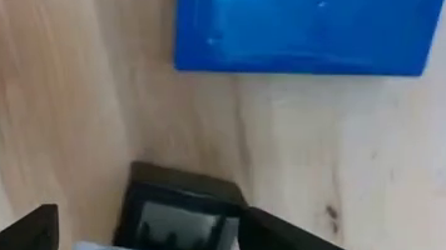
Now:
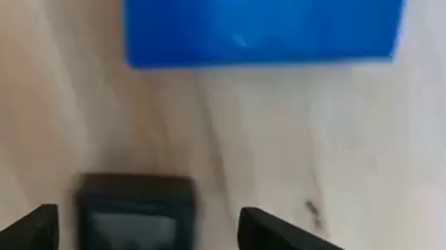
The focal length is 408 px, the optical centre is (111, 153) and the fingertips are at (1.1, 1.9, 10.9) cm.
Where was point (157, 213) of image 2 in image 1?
[194, 208]
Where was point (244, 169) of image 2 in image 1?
[271, 171]
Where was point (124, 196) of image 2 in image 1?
[166, 189]
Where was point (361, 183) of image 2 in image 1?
[379, 191]
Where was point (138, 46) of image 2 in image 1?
[186, 52]
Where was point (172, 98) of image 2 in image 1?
[211, 99]
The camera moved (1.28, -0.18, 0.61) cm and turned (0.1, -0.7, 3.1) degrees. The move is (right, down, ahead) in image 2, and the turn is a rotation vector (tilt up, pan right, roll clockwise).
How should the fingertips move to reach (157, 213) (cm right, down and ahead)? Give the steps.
Same point in image 1: (194, 208)
Lens distortion: small
With the camera's turn undone = (194, 208) rotated by (-0.1, 0.7, -3.1) degrees = (202, 204)
Parallax in x = 202 − 157 = 45 px
Pixels from centre = 202 − 111 = 91 px
Depth = (focal length × move right − pixels from centre × move ahead) / parallax = (408 × 1.28 − 91 × 0.61) / 45 = (522.24 − 55.51) / 45 = 466.73 / 45 = 10.4 cm
Right of the camera = (x − centre x) × depth / focal length = (157 − 111) × 10.4 / 408 = 1.2 cm
Down from the camera = (y − centre y) × depth / focal length = (213 − 153) × 10.4 / 408 = 1.5 cm
From the fingertips = (right, down, depth) − fingertips = (1.2, 1.5, 10.4) − (1.1, 1.9, 10.9) = (0.1, -0.4, -0.5) cm
Would closing now pinch that exact spot? yes
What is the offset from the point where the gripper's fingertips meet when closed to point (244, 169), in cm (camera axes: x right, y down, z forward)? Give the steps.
Same point in image 1: (271, 171)
Lens distortion: small
With the camera's turn undone = (271, 171) rotated by (-0.1, 0.7, -3.1) degrees = (278, 163)
Parallax in x = 278 − 244 = 34 px
Pixels from centre = 278 − 111 = 167 px
Depth = (focal length × move right − pixels from centre × move ahead) / parallax = (408 × 1.28 − 167 × 0.61) / 34 = (522.24 − 101.87) / 34 = 420.37 / 34 = 12.4 cm
Right of the camera = (x − centre x) × depth / focal length = (244 − 111) × 12.4 / 408 = 4.0 cm
Down from the camera = (y − centre y) × depth / focal length = (169 − 153) × 12.4 / 408 = 0.5 cm
From the fingertips = (right, down, depth) − fingertips = (4.0, 0.5, 12.4) − (1.1, 1.9, 10.9) = (2.9, -1.4, 1.5) cm
Would closing now pinch that exact spot? no
